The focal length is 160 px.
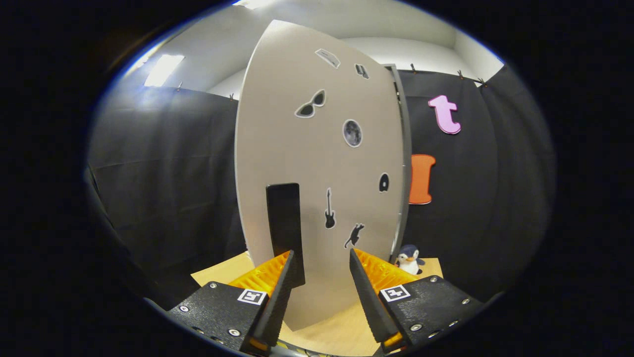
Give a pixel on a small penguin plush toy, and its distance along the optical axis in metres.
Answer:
(409, 259), 0.614 metres

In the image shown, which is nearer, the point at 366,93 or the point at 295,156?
the point at 295,156

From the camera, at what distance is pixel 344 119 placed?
22.2 cm

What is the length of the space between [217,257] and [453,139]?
1757 mm

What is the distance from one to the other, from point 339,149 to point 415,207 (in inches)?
32.93

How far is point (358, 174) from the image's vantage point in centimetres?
25.4

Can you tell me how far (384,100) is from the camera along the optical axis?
11.86 inches

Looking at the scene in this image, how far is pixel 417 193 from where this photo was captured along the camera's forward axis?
32.23 inches

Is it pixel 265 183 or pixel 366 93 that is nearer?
pixel 265 183

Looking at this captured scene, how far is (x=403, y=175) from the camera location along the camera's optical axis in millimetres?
382

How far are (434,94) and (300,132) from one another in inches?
39.89

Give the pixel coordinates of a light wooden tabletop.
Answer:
(327, 332)

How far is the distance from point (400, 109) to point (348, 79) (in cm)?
20.9

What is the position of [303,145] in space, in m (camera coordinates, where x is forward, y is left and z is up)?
(0.180, 0.020, 0.052)

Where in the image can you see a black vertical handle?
[284, 223]

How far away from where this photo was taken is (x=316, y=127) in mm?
189

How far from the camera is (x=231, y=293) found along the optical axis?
0.065 m

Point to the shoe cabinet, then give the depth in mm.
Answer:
(317, 163), 197 mm

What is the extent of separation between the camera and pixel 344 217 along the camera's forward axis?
24.2cm

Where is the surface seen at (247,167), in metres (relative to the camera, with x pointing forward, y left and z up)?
(0.138, 0.067, 0.018)

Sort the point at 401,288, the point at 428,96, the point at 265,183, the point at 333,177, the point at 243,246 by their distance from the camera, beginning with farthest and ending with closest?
the point at 243,246, the point at 428,96, the point at 333,177, the point at 265,183, the point at 401,288
